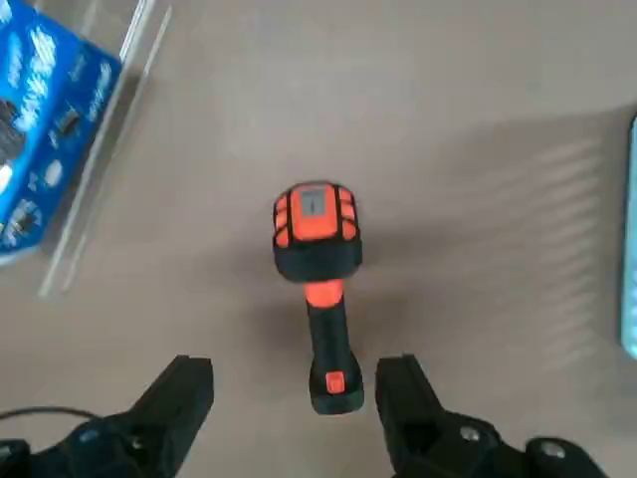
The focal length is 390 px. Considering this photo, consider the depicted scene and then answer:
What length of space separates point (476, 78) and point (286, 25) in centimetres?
17.3

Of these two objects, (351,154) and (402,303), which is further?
(402,303)

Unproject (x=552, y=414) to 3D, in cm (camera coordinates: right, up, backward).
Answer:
(24.6, -18.3, -40.5)

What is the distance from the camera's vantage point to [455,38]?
334 mm

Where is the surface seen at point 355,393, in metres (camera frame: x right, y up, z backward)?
(0.029, -0.127, -0.325)

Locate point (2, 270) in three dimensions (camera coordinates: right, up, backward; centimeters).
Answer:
(-30.9, -2.6, -37.0)

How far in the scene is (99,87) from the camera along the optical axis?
292 millimetres

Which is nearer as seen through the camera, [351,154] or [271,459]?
[351,154]

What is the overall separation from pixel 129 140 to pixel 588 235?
17.34 inches

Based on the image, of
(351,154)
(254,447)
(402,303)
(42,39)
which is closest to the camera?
(42,39)

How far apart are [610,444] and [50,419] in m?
0.598

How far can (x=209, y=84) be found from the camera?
33.9 cm

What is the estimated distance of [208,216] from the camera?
361 mm

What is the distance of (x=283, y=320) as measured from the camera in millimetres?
382

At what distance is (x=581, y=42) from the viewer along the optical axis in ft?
1.099

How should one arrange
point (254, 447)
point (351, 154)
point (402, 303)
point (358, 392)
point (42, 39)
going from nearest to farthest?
point (42, 39) → point (358, 392) → point (351, 154) → point (402, 303) → point (254, 447)

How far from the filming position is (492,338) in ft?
1.271

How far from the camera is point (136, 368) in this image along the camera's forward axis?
1.282 feet

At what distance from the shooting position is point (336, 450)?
1.349 feet

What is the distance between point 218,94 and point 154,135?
0.069 metres

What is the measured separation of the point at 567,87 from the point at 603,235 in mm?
145

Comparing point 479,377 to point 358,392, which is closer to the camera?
point 358,392

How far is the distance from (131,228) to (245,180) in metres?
0.118
